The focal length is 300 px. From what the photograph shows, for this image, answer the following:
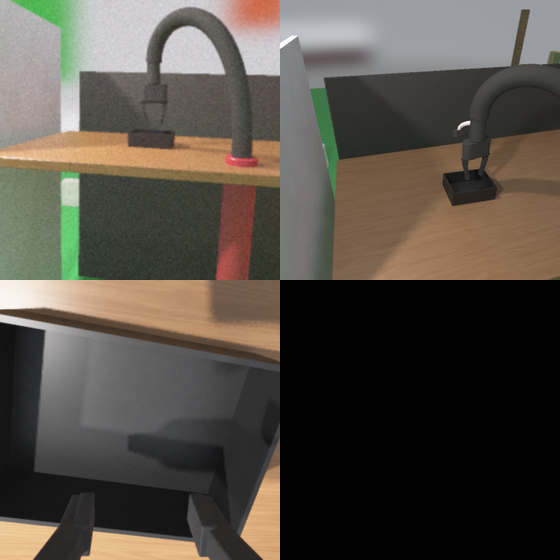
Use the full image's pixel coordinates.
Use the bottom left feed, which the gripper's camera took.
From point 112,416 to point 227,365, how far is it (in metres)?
0.084

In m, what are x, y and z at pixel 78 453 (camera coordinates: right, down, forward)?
(-0.044, 0.024, 0.211)

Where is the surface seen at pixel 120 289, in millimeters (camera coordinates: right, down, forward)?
(-12, -79, 178)

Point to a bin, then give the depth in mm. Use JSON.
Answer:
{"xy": [120, 423], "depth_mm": 206}

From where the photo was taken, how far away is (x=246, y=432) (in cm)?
19.1

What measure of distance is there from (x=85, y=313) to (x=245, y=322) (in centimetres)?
10.1

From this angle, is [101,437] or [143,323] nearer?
[143,323]

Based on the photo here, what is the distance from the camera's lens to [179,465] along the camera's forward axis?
0.223m

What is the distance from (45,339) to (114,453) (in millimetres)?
90

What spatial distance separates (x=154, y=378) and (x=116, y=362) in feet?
0.089

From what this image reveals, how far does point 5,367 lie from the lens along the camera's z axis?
0.168m

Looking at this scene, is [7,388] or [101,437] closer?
[7,388]

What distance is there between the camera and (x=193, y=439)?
21.6 cm

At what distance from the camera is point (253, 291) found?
18.6cm

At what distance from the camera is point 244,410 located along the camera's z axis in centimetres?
19.9

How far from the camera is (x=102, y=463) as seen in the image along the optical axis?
8.50 inches

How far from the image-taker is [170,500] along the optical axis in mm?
215
